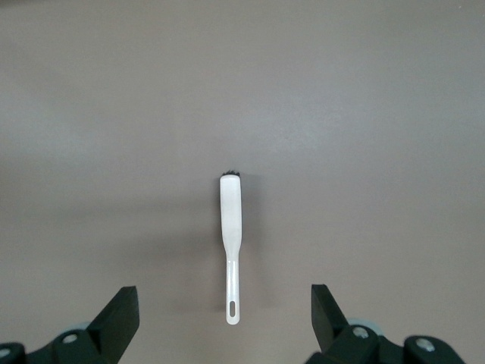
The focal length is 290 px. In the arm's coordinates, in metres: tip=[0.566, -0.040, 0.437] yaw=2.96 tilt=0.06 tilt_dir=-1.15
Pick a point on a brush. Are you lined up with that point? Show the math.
Brush: pixel (231, 228)
Going straight down, the gripper lands at: (244, 197)
Gap right in the picture ~ -0.025 m
Gap up in the picture ~ -0.052 m
Picture right, in the arm's axes = (cos(yaw), sin(yaw)) = (cos(2.96), sin(2.96)) = (-0.984, 0.181)
Picture up, in the arm's axes = (-sin(yaw), cos(yaw)) = (-0.181, -0.984)
Move = gap right * picture right + gap up * picture up = -0.025 * (-0.984, 0.181) + (-0.052) * (-0.181, -0.984) = (0.034, 0.047) m
Target = tip + move = (0.566, -0.040) + (0.034, 0.047) = (0.600, 0.007) m
Distance to move = sqrt(0.034**2 + 0.047**2) = 0.058 m
Lined up (within 0.02 m)? 0.058 >= 0.02, so no
